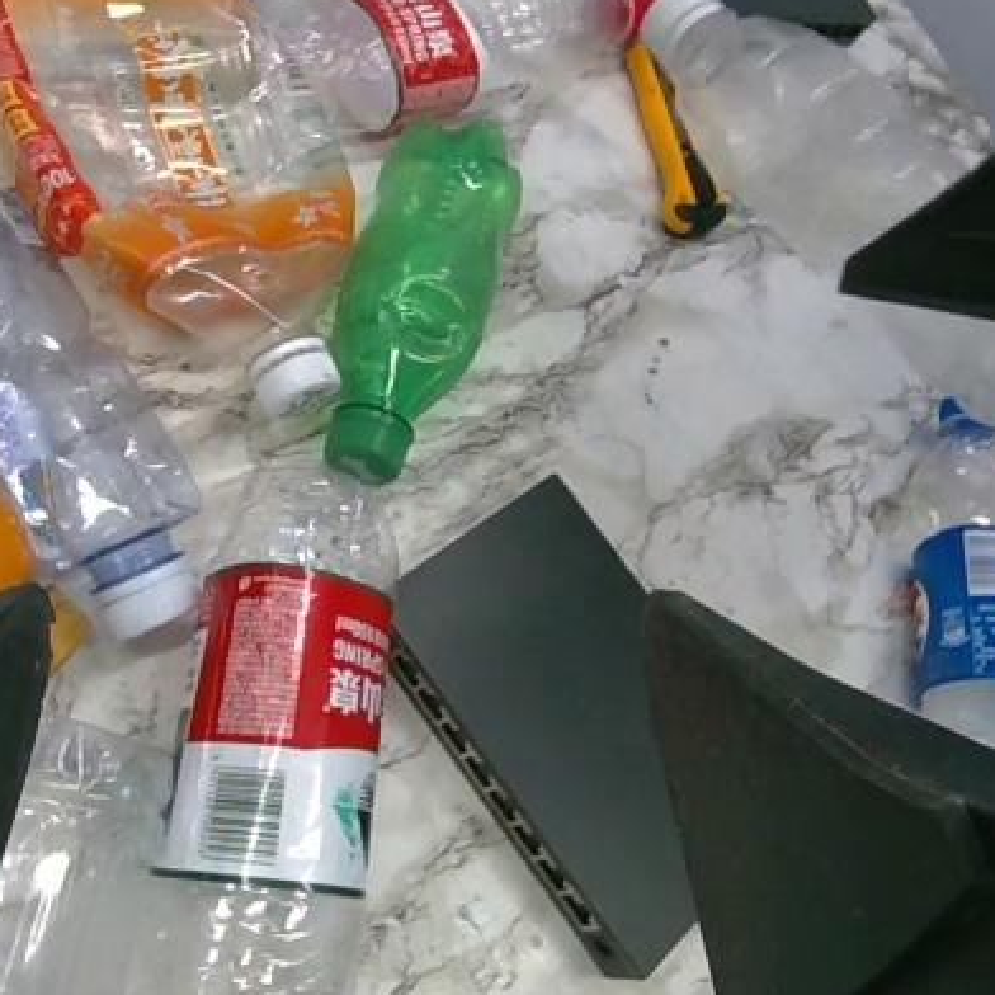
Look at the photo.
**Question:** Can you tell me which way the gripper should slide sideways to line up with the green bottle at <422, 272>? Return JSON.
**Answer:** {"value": "right"}

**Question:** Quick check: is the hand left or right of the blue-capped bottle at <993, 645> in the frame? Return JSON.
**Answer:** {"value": "left"}

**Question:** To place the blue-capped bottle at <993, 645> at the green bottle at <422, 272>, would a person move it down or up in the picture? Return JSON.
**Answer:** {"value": "up"}

